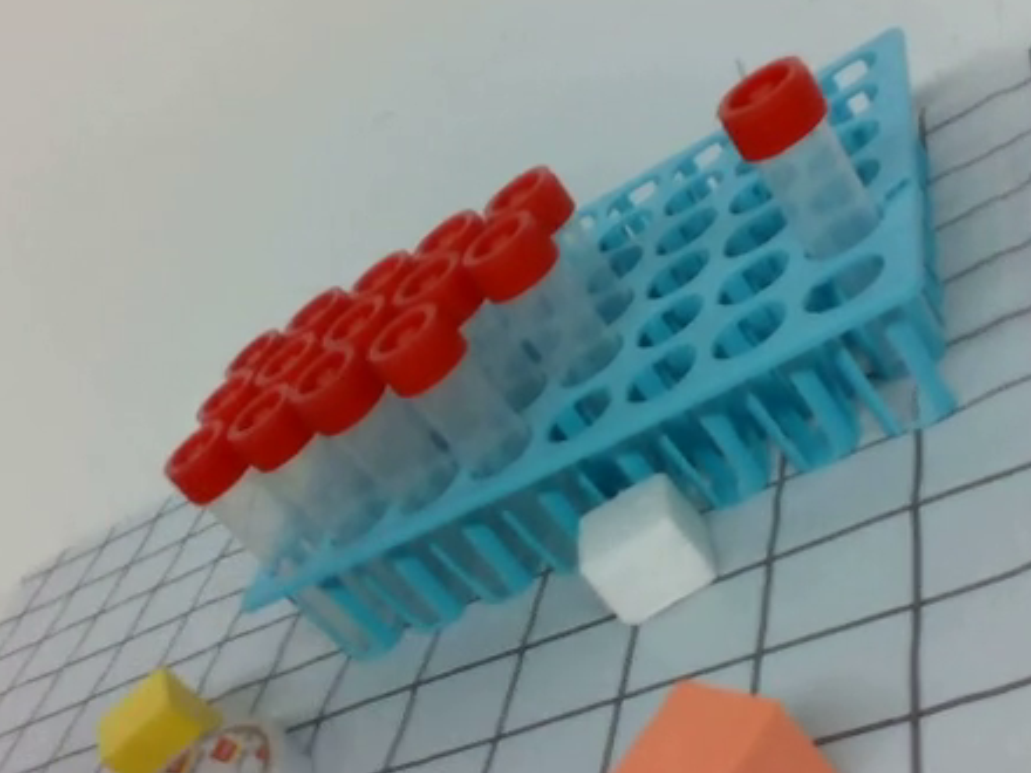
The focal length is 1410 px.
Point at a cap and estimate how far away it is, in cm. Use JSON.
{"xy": [776, 104], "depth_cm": 39.9}
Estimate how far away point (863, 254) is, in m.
0.416
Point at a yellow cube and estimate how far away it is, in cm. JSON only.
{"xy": [162, 717], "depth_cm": 52.0}
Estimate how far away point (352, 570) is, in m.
0.494
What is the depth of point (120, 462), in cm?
80.2
